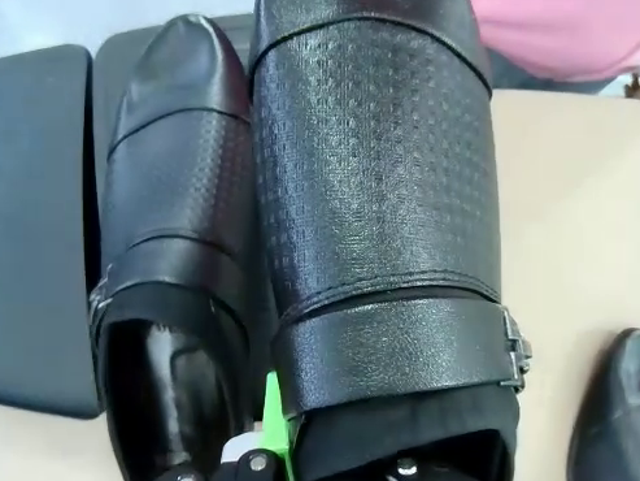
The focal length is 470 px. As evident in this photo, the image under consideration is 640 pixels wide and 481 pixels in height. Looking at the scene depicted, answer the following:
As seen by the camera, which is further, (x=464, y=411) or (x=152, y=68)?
(x=152, y=68)

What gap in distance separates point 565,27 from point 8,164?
16.85 inches

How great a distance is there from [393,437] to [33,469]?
39.8cm

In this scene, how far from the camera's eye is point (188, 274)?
189 millimetres

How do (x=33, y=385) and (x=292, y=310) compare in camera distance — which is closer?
(x=292, y=310)

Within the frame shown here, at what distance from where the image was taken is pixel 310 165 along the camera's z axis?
11.0 centimetres

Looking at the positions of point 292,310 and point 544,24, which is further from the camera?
point 544,24

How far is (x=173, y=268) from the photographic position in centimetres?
19.0

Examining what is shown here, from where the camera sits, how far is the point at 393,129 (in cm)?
10.8

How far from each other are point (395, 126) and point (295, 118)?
0.025 metres

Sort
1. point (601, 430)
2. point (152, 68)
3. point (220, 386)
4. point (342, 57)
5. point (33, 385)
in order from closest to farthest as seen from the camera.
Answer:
point (342, 57), point (220, 386), point (152, 68), point (33, 385), point (601, 430)

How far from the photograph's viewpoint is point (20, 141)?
0.266 meters

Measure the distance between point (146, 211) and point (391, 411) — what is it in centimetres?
16.1

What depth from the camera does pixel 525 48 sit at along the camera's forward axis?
0.359m

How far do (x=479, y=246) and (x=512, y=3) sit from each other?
297 mm

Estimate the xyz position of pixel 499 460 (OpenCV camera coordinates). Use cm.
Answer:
(4.3, 5.1, 9.8)

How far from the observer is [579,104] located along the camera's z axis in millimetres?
382

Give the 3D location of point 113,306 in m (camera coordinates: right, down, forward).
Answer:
(-0.085, 0.026, 0.182)

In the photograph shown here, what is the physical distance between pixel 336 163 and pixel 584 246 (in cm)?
34.0

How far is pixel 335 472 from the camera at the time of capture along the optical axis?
9.1 centimetres

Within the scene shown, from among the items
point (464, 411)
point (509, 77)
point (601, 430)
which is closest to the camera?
point (464, 411)

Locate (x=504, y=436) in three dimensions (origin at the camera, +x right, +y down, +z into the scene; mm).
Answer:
(42, 43, 94)

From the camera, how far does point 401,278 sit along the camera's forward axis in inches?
3.91
